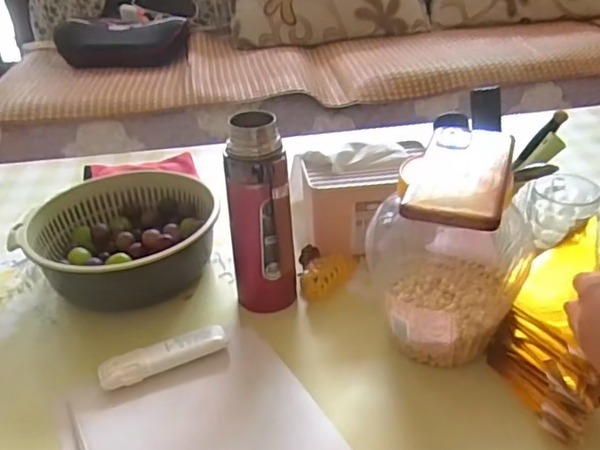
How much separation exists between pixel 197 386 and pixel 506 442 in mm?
282

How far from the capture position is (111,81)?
62.29 inches

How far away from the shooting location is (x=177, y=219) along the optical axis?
786 millimetres

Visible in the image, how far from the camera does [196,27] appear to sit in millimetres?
1991

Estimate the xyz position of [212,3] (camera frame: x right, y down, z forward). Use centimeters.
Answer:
(-30.1, -76.5, 200.8)

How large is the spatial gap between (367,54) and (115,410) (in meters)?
1.451

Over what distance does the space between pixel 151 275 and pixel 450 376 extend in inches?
13.74

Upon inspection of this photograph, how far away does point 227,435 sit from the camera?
0.507 m

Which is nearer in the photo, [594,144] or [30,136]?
[594,144]

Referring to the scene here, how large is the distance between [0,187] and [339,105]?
0.832m

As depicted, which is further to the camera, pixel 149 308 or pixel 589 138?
pixel 589 138

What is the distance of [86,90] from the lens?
5.067 ft

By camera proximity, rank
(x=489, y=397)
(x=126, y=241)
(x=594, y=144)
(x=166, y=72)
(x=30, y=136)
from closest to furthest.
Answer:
(x=489, y=397), (x=126, y=241), (x=594, y=144), (x=30, y=136), (x=166, y=72)

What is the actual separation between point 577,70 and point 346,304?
1260 millimetres

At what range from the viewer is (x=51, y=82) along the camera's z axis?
1612mm

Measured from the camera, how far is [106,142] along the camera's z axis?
4.734 ft

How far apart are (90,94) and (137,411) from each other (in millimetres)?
1174

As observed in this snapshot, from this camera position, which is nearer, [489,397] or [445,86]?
[489,397]

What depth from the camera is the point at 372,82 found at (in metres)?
1.545

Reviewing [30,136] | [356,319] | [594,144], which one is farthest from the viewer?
[30,136]

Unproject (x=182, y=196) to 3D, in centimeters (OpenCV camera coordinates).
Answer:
(-16.1, -3.9, 79.5)

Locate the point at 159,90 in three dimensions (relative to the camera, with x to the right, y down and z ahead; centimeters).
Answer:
(-35.8, -34.5, 148.9)

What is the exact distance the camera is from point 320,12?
182.2 cm
